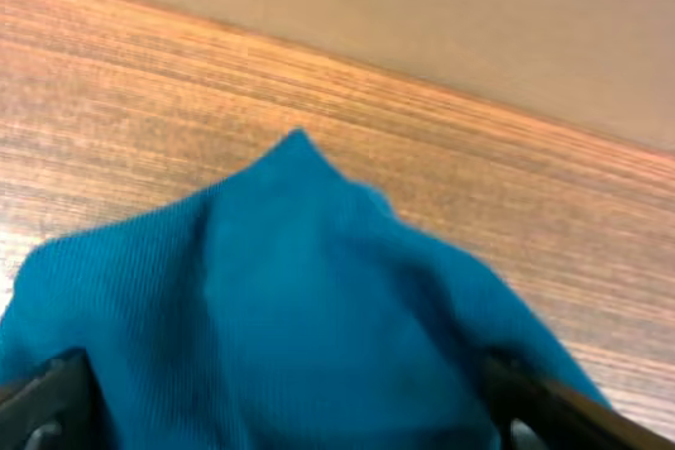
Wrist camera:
Question: Report fingertip-to-blue garment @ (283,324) range. In millimeters, please.
Answer: 22 mm

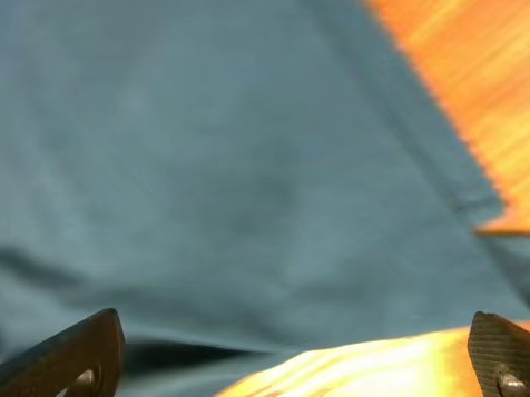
Question: Report fingertip-to-blue garment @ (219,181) range. In millimeters, please.
Answer: 139 mm

